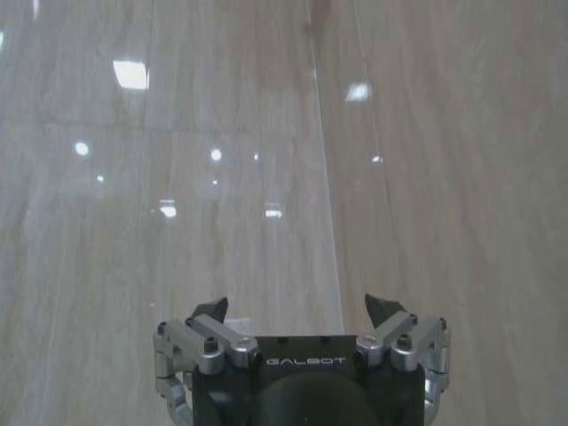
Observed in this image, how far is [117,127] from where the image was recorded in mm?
682

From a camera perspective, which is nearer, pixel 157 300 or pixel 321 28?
pixel 157 300

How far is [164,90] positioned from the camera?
73.9cm

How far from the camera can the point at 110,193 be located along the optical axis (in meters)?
0.628

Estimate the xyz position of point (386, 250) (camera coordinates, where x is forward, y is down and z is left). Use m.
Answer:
(0.467, 0.038, -0.166)

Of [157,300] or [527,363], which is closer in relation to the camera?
[527,363]

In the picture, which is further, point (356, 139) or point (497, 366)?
point (356, 139)

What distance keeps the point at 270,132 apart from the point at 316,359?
26.61 inches

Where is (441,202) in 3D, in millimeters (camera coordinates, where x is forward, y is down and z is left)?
(349, -16, -193)

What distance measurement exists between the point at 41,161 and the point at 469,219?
80.7 cm

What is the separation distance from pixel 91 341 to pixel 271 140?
50.8cm

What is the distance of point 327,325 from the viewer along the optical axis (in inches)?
23.82

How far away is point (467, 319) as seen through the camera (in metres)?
0.312

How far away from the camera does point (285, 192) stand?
70.1 cm

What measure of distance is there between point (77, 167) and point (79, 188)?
0.042 meters

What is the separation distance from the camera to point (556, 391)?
229mm

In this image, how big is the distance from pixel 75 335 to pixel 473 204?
25.73 inches

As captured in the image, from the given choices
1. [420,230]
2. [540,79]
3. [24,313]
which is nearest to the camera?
[540,79]

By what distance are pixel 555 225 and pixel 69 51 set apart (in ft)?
3.169

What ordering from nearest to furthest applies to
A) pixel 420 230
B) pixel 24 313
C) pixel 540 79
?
pixel 540 79 < pixel 420 230 < pixel 24 313

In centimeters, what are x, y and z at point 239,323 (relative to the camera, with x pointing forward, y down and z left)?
(58.1, 15.9, 9.5)

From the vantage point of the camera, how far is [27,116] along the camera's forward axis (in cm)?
64.1

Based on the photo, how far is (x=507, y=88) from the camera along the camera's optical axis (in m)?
0.268
